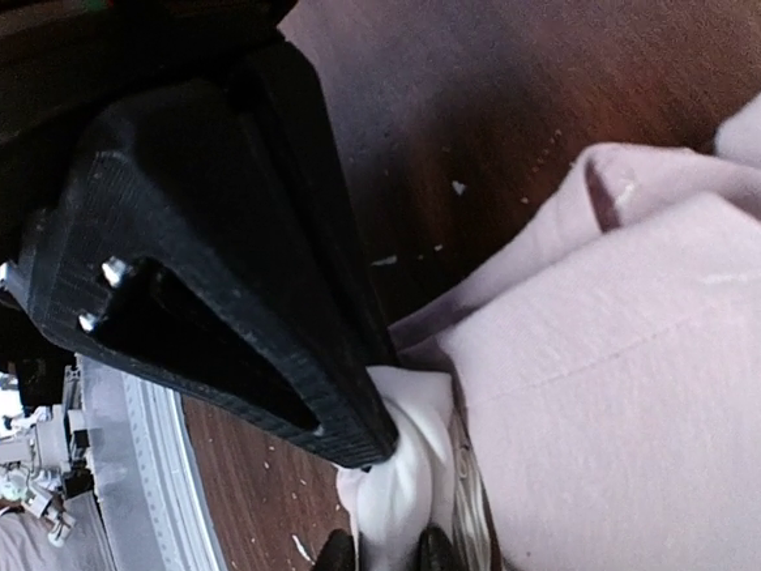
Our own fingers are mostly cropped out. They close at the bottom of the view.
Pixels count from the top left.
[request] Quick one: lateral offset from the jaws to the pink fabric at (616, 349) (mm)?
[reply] right by 42 mm
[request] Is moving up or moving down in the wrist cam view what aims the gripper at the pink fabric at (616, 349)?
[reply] up
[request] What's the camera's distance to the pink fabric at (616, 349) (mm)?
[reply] 73 mm
